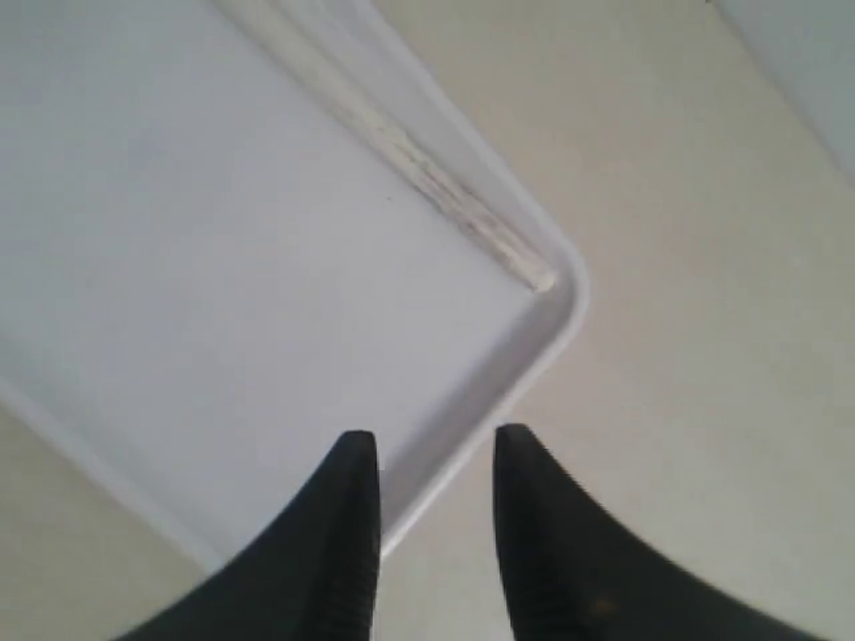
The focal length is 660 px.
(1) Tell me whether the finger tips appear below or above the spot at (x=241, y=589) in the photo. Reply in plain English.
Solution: In the photo, the finger tips are above the spot at (x=241, y=589).
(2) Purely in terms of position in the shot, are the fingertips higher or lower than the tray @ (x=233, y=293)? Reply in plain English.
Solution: In the shot, the fingertips appear lower than the tray @ (x=233, y=293).
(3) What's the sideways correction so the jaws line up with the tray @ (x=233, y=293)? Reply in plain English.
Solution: Something like 0.077 metres to the left.
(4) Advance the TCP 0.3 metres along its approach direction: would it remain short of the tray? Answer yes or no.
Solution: no
